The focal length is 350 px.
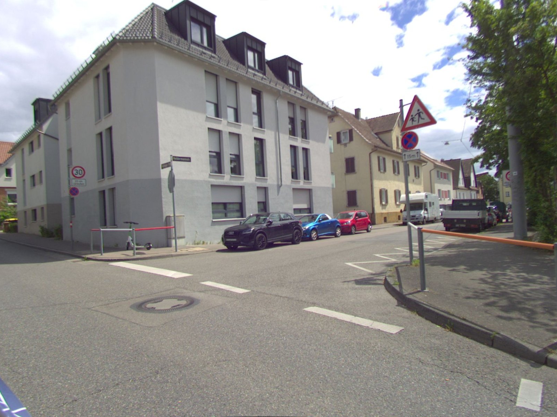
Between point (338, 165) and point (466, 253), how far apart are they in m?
26.8

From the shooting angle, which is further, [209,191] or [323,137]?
[323,137]

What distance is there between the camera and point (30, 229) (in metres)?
29.8

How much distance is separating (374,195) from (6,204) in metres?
44.8

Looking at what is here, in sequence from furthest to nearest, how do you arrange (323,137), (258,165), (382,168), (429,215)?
(382,168)
(429,215)
(323,137)
(258,165)

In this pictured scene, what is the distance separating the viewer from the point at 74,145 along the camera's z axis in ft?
63.8

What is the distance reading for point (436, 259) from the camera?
8.73 m

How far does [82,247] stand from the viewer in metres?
17.5

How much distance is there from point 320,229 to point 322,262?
8.38 m

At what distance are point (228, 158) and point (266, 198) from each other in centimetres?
377

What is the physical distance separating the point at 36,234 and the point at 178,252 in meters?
22.1

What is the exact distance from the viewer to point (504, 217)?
32.5 meters

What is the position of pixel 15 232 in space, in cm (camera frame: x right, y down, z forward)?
(-2619, 232, 3370)

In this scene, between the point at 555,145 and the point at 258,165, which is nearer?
the point at 555,145

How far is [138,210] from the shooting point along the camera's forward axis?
1473cm

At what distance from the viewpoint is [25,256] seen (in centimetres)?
1574

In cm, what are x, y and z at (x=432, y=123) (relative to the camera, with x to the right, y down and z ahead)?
(326, -176, 745)

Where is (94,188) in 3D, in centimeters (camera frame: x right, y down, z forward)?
(-944, -101, 1749)

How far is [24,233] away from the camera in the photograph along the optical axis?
31.4 metres

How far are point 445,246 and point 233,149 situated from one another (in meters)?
11.6

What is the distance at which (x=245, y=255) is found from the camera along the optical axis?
1243 cm

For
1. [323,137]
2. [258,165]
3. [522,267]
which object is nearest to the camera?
[522,267]

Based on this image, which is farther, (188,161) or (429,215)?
(429,215)
